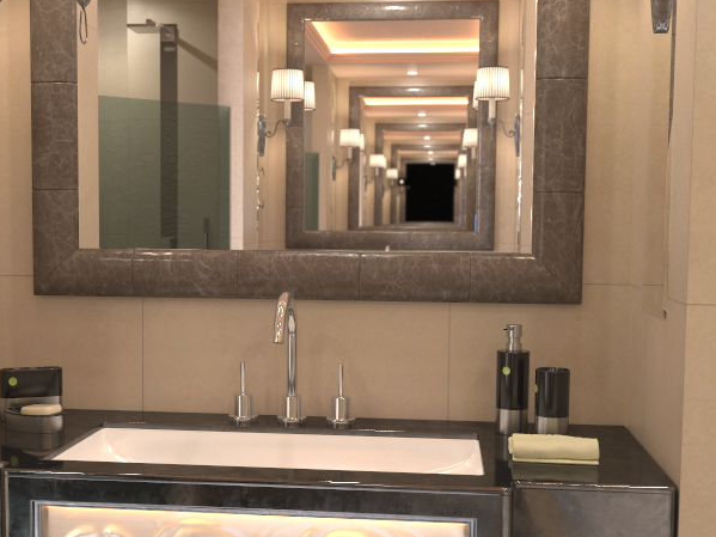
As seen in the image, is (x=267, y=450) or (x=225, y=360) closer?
(x=267, y=450)

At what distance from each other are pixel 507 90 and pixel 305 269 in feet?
1.75

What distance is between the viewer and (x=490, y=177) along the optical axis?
212cm

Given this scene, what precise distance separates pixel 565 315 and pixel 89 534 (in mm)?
1018

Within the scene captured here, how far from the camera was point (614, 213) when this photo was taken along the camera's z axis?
212 cm

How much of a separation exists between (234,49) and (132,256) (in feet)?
1.55

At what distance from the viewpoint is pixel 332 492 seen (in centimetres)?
164

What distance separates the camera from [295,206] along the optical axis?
2.15 metres

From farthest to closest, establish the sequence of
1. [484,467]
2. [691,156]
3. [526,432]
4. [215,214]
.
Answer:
[215,214]
[526,432]
[484,467]
[691,156]

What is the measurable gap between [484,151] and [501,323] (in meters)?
0.35

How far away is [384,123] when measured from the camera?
213cm

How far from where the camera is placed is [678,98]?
67.9 inches

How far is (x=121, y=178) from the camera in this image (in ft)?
7.16

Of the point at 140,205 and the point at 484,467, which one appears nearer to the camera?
the point at 484,467

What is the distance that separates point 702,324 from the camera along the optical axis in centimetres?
163

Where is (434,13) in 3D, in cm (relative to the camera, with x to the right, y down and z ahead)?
(15, -50, 211)

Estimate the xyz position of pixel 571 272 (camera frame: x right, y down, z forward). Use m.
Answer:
(0.42, 0.01, 2.10)

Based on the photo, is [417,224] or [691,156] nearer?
[691,156]

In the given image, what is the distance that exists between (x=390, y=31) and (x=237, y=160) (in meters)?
0.40

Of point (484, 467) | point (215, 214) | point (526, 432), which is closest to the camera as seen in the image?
point (484, 467)

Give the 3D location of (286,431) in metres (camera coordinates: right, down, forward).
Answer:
(-0.14, 0.32, 2.06)

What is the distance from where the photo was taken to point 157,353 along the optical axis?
87.1 inches

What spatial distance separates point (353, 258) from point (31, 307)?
0.70 m
